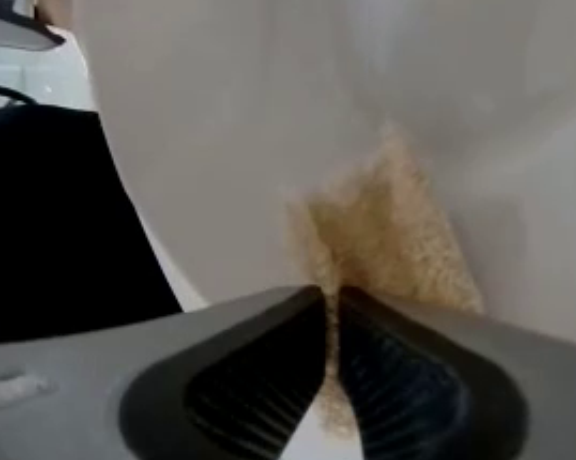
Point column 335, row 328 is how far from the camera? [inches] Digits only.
4.7
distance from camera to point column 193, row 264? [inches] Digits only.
9.0
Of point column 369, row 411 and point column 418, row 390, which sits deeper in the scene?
point column 369, row 411
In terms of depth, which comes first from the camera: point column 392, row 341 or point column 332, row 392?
point column 392, row 341
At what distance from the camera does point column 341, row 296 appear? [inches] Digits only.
4.5
